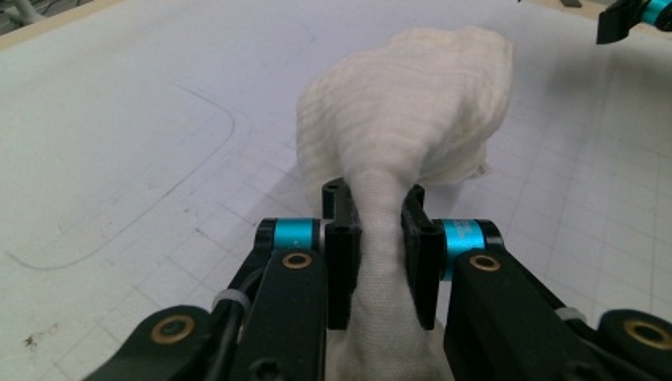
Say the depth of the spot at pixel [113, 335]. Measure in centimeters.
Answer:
Around 15.1 cm
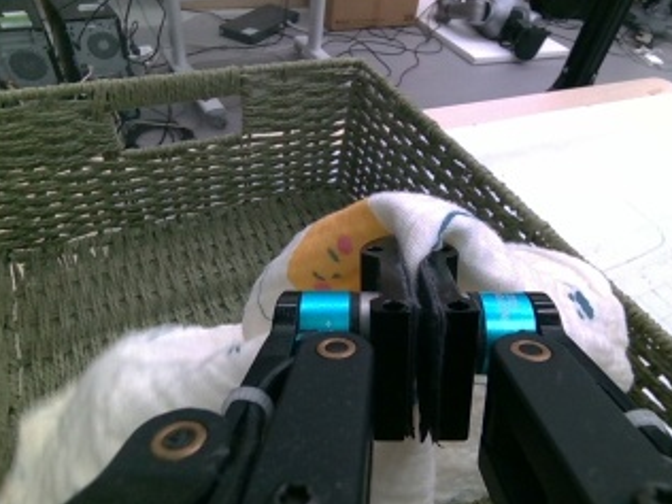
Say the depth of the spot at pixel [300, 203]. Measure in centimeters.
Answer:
Around 38.5 cm
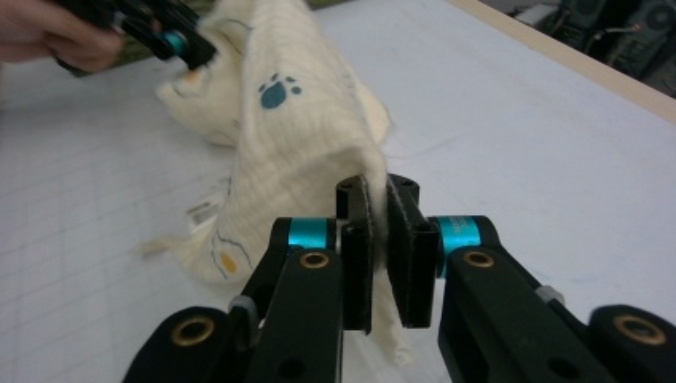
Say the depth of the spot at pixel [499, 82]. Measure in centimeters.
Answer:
Around 32.6 cm
